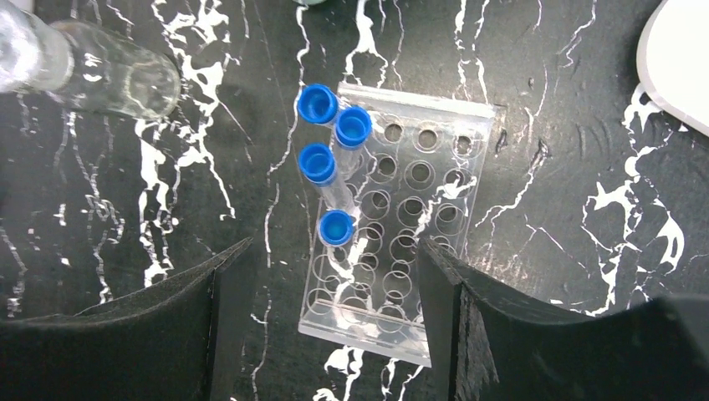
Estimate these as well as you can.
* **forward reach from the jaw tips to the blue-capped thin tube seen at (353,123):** 2.1 cm
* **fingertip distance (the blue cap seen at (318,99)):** 5.9 cm
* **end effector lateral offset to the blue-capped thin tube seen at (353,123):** 0.7 cm right
